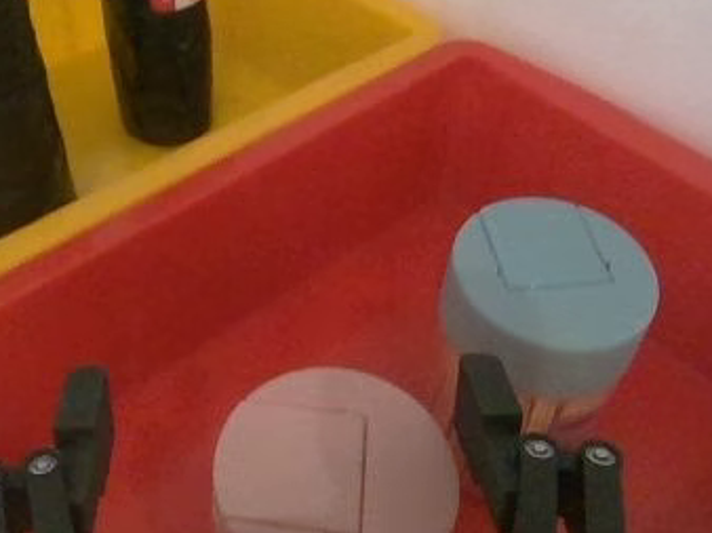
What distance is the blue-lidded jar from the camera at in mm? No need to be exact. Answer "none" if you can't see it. About 198 mm.
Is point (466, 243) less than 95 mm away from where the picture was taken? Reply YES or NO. NO
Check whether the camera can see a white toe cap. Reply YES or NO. NO
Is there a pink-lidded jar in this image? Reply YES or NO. YES
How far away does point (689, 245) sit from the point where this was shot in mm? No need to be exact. It's 256 mm away.
